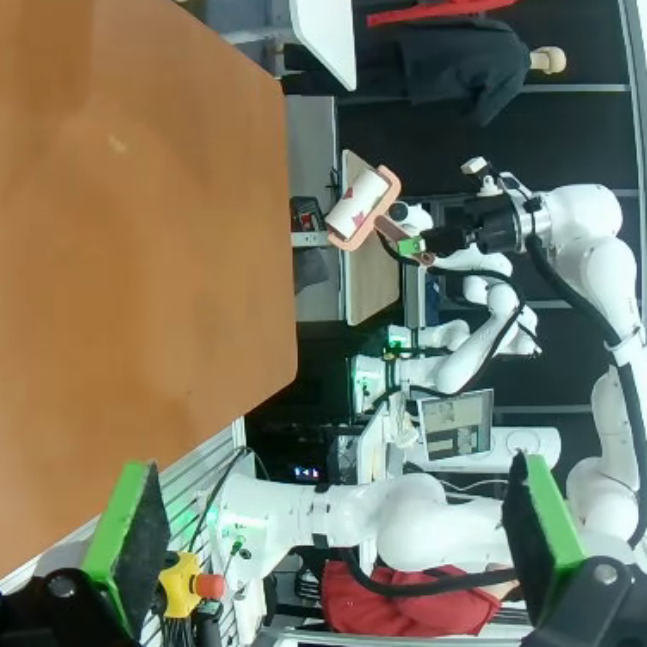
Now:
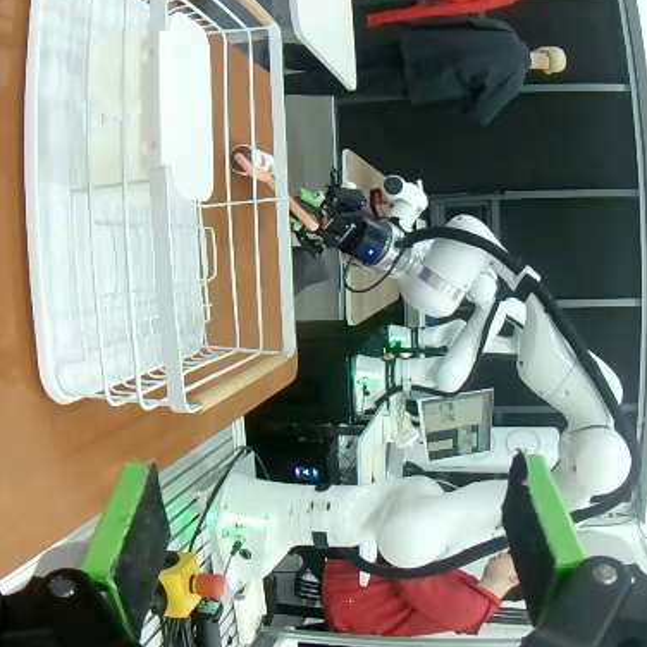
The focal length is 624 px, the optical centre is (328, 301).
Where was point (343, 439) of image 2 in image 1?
[343, 439]
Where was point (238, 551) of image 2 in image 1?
[238, 551]
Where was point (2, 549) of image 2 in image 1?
[2, 550]
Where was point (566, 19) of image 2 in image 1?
[566, 20]
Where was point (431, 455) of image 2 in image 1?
[430, 455]
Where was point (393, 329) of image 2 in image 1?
[393, 329]
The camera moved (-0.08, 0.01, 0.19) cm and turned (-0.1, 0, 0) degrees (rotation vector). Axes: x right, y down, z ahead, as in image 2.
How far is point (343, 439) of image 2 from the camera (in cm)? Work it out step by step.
Match in image 1: (343, 439)
Lens distortion: small
Corrected for the turn = (343, 439) rotated by (0.1, 0, 0) degrees = (343, 438)
Shift in y = 438 − 439 = -1 px, too small to triangulate
Depth ≈ 195.0 cm
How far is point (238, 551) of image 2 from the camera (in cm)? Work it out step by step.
Match in image 1: (238, 551)
Lens distortion: too large to triangulate
Depth ≈ 96.0 cm
